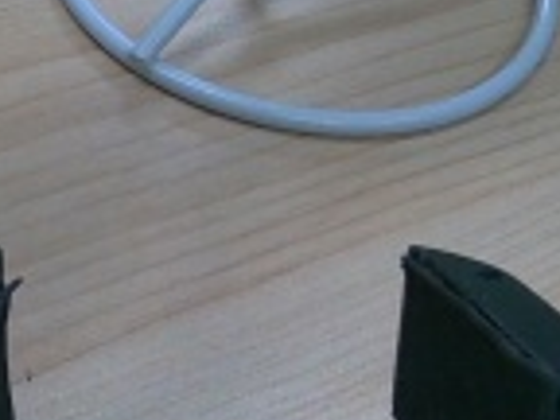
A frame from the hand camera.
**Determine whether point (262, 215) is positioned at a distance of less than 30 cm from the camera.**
yes

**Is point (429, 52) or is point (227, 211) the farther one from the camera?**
point (429, 52)

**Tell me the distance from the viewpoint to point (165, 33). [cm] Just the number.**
19.4

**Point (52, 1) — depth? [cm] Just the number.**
20.5

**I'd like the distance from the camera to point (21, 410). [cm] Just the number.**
14.1

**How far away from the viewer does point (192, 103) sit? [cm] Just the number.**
19.4

